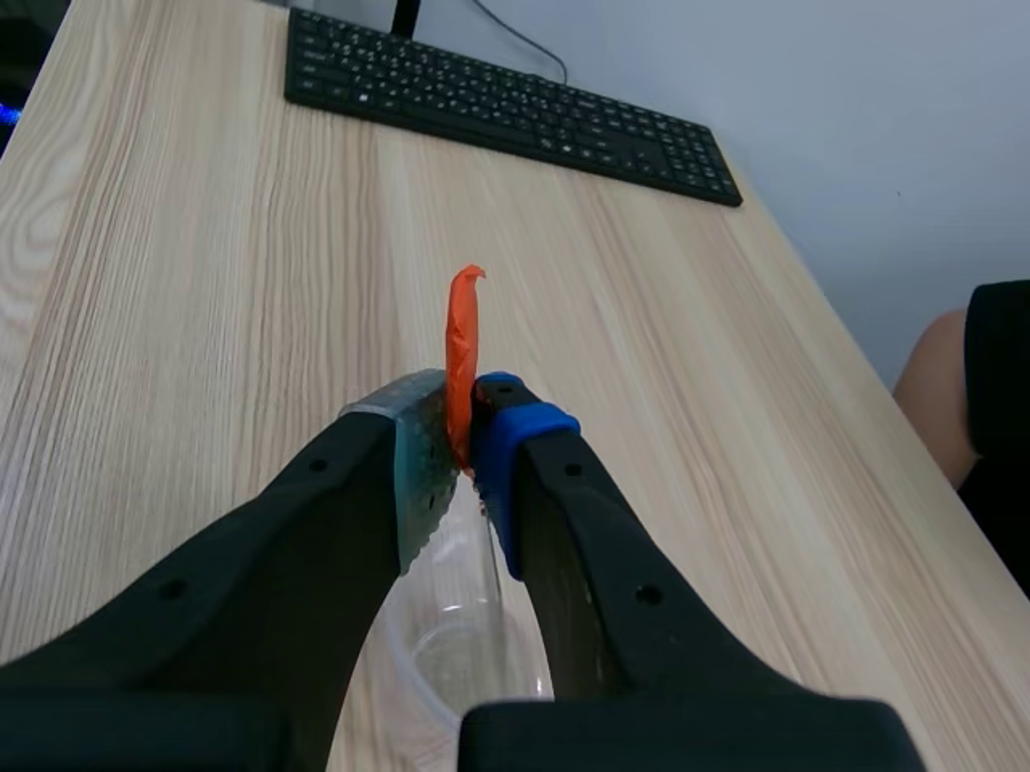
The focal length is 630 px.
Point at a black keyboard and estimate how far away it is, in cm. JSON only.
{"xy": [356, 71], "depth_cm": 47.4}
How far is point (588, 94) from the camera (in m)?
0.59
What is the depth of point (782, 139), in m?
0.65
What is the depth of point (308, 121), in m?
0.44
